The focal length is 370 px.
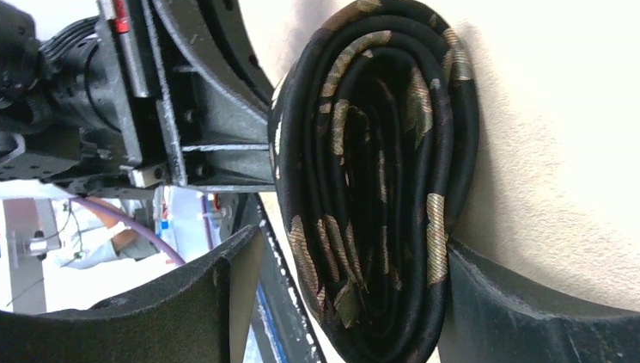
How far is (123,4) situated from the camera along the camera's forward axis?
17.2 cm

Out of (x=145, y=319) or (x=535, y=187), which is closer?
(x=145, y=319)

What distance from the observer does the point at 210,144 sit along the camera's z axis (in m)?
0.197

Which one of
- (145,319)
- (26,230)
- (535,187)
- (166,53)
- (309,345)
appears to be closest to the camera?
(145,319)

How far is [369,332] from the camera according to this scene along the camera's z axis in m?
0.119

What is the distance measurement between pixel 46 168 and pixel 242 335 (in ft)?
0.778

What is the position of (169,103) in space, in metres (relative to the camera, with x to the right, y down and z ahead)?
(-0.073, -0.038, 0.188)

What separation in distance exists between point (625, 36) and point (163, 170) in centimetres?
19.9

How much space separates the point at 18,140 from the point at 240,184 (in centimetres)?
16.0

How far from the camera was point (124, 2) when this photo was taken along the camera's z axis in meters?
0.170

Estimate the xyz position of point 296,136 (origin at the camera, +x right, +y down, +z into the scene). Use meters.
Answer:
(-0.007, -0.013, 0.111)

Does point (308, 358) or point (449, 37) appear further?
point (308, 358)

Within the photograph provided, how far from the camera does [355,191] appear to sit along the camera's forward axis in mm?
134

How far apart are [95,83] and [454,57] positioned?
18.8 centimetres

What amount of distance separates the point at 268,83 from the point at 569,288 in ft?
0.544

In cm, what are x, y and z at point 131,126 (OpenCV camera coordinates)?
(-9.4, -2.7, 19.3)

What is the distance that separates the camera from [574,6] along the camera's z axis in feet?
0.319

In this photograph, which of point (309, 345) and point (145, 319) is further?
point (309, 345)

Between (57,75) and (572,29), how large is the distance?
252mm

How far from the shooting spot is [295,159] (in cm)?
11.1

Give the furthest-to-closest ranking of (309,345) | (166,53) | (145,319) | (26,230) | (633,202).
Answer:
(26,230), (309,345), (166,53), (633,202), (145,319)

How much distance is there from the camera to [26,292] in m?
1.043

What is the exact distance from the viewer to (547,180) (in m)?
0.107
